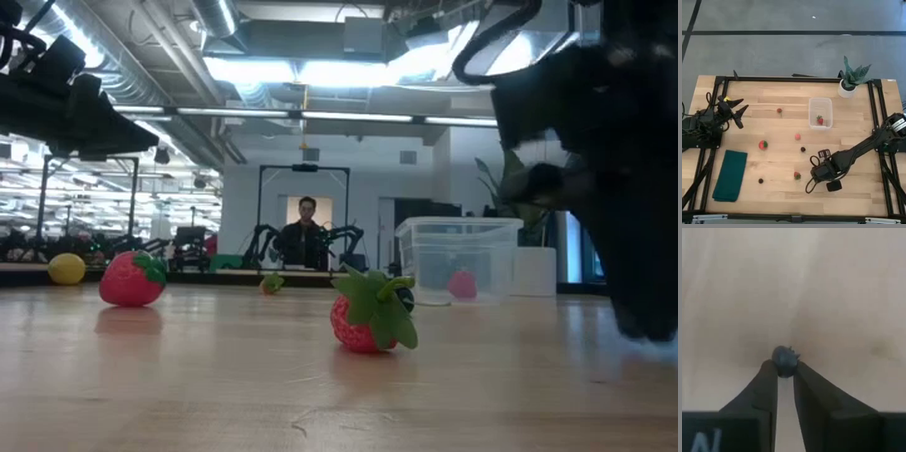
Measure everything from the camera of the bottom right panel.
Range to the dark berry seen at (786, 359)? Approximately 10.9 centimeters.
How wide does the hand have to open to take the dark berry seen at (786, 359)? Approximately 1.4 centimeters.
